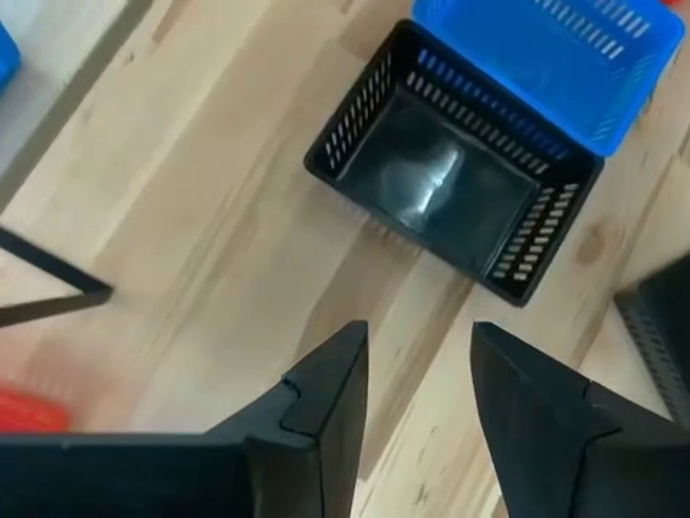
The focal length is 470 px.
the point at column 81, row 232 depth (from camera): 311 mm
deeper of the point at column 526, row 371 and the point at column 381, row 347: the point at column 381, row 347
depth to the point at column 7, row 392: 302 mm
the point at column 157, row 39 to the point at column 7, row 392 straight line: 244 mm
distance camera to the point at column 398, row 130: 329 mm
